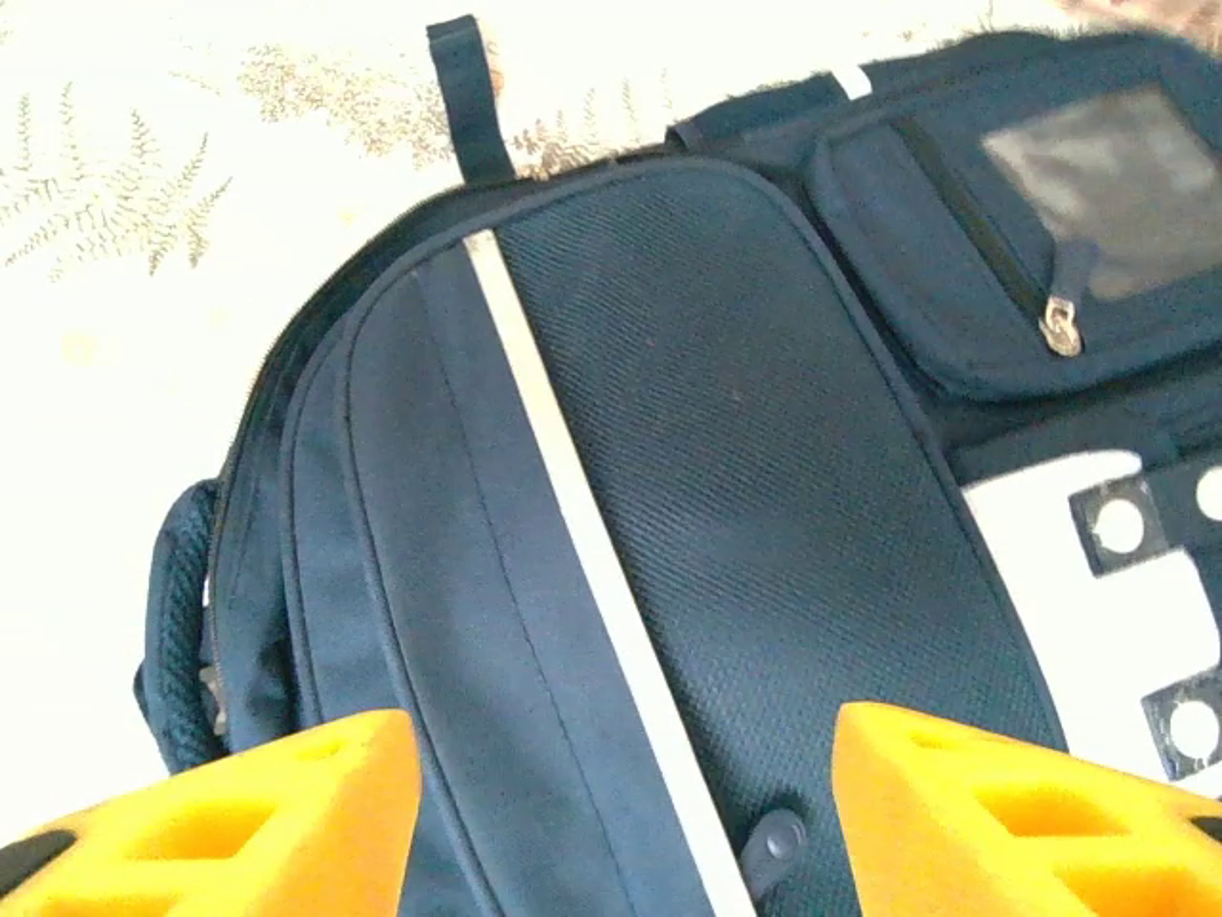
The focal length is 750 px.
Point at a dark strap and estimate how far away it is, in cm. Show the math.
Position in the image: (455, 46)
Edge pixels: (446, 108), (492, 96)
Apparent size = √((492 - 446)² + (108 - 96)²) = 48 px
Actual size ≈ 2.3 cm
Distance from the camera = focal length × actual size / apparent size = 750 × 2.3 / 48 = 35.9 cm
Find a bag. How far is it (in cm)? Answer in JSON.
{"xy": [600, 467], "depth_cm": 21.0}
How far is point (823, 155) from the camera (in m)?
0.260
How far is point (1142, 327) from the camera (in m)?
0.232
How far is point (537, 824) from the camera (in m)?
0.192
